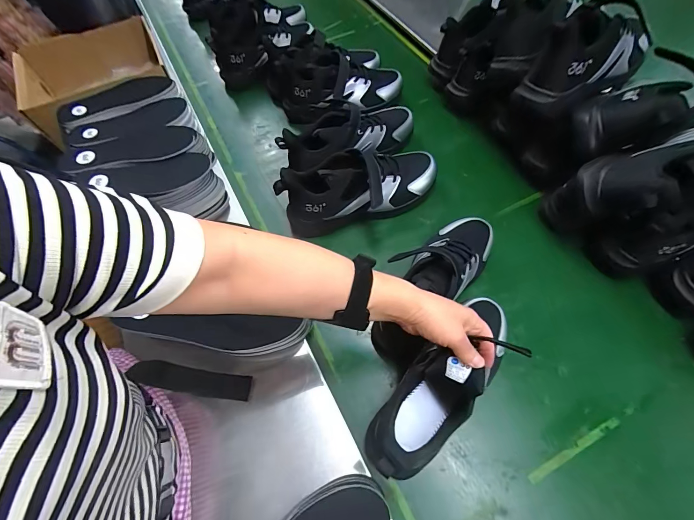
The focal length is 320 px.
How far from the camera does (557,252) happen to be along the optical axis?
536 millimetres

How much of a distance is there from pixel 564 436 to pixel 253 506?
0.430 metres

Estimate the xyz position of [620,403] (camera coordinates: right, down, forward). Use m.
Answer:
(0.365, 0.192, 0.434)

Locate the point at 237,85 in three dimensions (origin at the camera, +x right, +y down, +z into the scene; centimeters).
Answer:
(-25.3, -40.5, 75.0)

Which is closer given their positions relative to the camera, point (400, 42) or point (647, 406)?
point (647, 406)

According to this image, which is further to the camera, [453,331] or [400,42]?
[400,42]

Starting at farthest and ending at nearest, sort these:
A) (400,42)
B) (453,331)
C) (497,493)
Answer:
(400,42) → (497,493) → (453,331)

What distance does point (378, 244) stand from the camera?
57.9cm

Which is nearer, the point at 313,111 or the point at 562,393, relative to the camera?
the point at 562,393

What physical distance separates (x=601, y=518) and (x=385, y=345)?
1.037 ft

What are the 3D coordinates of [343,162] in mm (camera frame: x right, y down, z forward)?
(-6, -156, 521)

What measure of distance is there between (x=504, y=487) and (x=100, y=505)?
16.55 inches

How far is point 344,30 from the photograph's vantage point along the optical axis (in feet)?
2.856

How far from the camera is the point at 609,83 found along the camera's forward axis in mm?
498

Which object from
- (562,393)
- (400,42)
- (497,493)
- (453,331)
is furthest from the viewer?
(400,42)

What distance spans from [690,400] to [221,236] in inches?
24.18

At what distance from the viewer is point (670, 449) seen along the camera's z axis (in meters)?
0.408

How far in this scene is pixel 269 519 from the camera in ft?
1.449

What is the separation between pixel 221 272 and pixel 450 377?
0.896 feet

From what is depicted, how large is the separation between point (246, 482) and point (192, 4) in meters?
1.093

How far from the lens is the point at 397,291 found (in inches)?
12.99

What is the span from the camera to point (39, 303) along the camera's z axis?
0.576 feet

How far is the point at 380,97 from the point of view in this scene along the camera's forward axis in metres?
0.687
